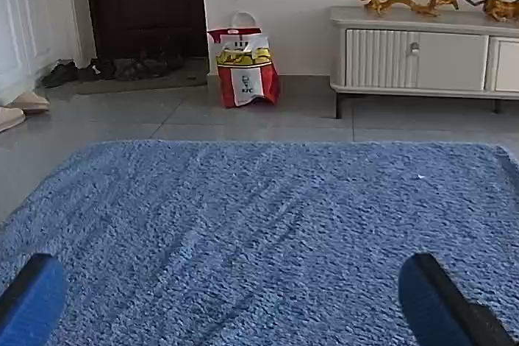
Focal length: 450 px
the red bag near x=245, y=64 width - 0.24 m
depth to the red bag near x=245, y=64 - 1.88 m
